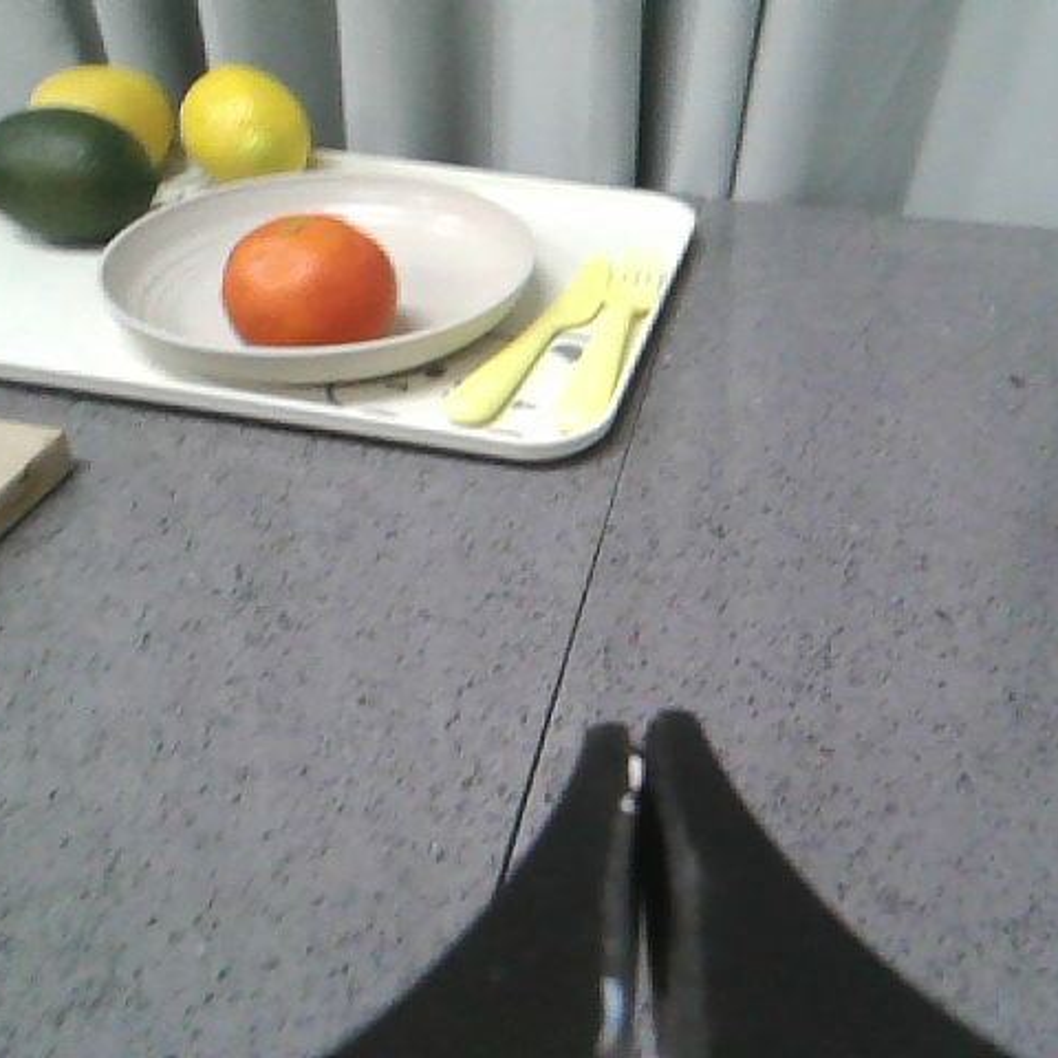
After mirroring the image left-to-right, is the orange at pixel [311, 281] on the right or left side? right
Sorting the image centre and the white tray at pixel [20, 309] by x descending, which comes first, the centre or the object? the centre
